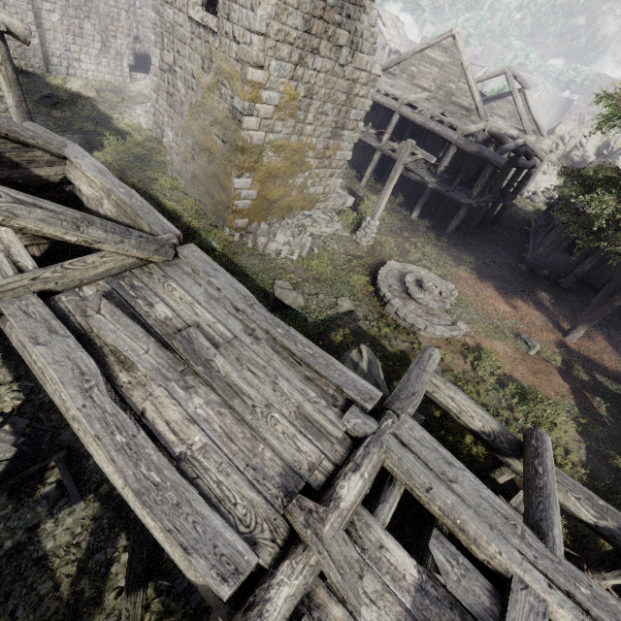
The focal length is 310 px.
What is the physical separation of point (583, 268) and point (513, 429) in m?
12.9

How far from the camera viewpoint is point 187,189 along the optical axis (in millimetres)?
14398

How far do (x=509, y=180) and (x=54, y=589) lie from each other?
2541 centimetres

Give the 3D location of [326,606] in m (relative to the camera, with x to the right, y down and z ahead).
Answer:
(0.15, 2.71, 2.84)

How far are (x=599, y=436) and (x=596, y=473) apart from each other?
1564mm

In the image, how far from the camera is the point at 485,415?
5867 millimetres

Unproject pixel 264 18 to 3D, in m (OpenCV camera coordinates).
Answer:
(-1.27, -8.04, 8.56)

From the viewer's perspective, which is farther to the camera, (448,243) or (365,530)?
(448,243)

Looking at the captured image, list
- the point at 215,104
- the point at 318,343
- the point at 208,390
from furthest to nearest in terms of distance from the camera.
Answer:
the point at 215,104 → the point at 318,343 → the point at 208,390

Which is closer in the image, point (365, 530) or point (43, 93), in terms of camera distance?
point (365, 530)

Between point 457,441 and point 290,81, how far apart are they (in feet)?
39.3

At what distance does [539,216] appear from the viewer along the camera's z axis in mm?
23562

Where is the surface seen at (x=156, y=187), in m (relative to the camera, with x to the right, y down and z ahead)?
(-7.09, -5.66, 14.32)

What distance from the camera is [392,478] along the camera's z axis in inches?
153

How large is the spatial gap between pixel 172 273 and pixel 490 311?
1347 cm

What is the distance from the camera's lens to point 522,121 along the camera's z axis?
2350cm

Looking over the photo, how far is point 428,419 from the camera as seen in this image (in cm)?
868

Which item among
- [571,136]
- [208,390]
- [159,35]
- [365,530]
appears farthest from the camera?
[571,136]

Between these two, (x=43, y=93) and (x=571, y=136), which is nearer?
(x=43, y=93)

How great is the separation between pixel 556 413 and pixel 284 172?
515 inches

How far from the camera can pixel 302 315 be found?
1057 cm

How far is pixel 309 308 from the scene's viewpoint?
1095cm

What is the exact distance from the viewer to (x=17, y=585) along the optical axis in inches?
214
